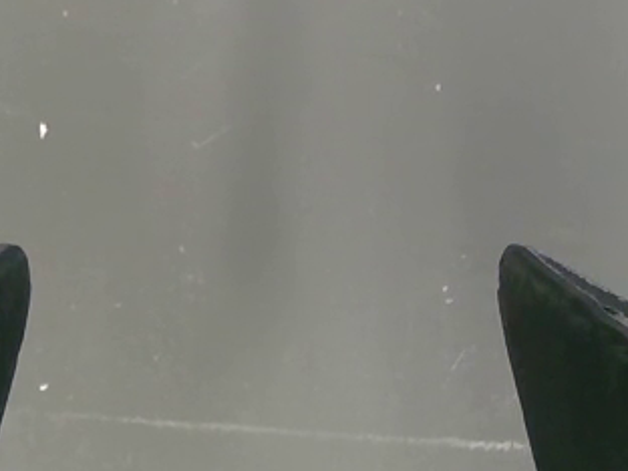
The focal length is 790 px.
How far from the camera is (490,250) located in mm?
329

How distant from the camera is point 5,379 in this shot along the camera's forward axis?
13.7cm

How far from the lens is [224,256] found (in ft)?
1.076

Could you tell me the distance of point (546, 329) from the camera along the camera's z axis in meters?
0.128

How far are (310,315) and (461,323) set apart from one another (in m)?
0.061

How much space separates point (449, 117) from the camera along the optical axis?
12.98 inches

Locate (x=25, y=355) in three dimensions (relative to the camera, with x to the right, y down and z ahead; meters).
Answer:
(-0.119, 0.049, 0.327)

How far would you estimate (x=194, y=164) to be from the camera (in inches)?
12.95

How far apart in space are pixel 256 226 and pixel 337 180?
39mm

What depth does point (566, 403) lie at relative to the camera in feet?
0.394

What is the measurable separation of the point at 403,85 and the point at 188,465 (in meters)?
0.179

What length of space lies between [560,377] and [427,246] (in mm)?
207

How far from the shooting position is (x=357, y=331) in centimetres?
32.8

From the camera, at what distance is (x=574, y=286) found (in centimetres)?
12.2

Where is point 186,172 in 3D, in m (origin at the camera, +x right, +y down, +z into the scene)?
(-0.054, -0.027, 0.329)

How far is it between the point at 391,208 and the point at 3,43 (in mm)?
181

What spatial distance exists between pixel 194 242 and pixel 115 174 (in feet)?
0.145

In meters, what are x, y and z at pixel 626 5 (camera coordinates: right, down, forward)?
(0.133, -0.098, 0.331)
